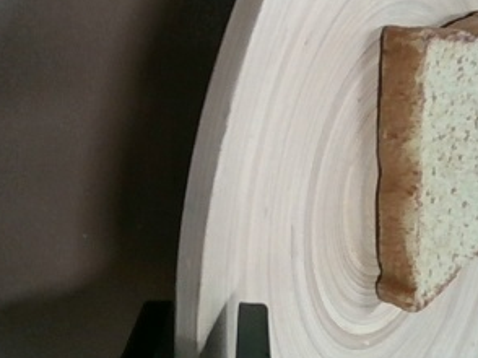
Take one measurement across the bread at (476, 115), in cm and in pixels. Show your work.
Physical size: about 11.0 cm
Edges: (476, 13), (476, 256)
Size in pixels = 256 - 13 = 243 px
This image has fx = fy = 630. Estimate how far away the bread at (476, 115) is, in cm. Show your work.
Depth = focal length * physical size / size in pixels = 630 * 11.0 / 243 = 28.5 cm
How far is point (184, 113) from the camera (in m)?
0.188
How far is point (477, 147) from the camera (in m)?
0.276
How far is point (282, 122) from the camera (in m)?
0.185
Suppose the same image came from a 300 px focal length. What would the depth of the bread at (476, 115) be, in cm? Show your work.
Depth = focal length * physical size / size in pixels = 300 * 11.0 / 243 = 13.6 cm
